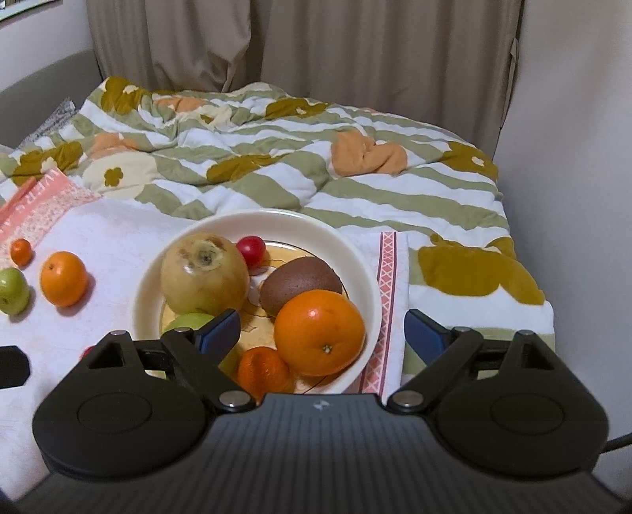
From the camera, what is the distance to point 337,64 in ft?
3.678

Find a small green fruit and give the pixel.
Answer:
(13,291)

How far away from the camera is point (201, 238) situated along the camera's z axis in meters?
0.208

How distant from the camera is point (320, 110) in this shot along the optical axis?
105.5 cm

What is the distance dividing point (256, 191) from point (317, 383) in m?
0.471

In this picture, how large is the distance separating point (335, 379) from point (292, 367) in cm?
3.0

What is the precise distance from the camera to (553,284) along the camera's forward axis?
0.574 meters

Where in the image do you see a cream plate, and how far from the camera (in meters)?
(367, 277), 0.232 meters

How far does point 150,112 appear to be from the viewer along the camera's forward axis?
2.881 feet

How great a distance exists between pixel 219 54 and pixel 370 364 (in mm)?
1314

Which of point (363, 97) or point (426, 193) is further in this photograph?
point (363, 97)

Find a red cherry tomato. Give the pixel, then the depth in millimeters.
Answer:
(252, 248), 257 millimeters

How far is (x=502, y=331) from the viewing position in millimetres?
338

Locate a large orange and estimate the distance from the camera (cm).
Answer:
(319,332), 16.7 cm

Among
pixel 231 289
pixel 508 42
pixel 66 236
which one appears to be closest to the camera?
pixel 231 289

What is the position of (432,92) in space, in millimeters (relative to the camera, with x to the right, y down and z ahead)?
(492, -658, 1103)

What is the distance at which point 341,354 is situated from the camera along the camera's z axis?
0.559 feet

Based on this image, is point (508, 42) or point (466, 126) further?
point (466, 126)

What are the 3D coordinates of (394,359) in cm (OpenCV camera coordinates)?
(5.7, 8.9, 20.9)

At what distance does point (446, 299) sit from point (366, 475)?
0.396m

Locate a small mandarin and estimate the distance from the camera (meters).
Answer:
(263,368), 0.173 meters

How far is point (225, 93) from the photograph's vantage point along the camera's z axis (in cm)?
112.1

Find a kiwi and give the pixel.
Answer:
[300,279]
